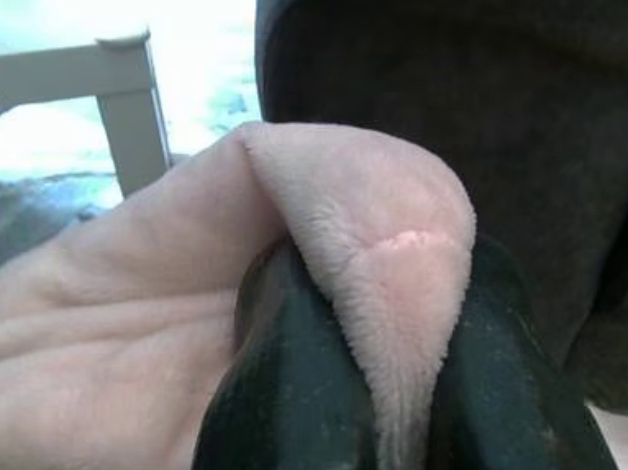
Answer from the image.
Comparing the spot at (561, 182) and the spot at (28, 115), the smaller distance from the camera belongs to the spot at (561, 182).
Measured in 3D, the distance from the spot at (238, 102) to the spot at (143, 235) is 979 millimetres.
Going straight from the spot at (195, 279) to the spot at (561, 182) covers 300 millimetres.
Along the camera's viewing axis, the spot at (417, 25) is 286 millimetres out.
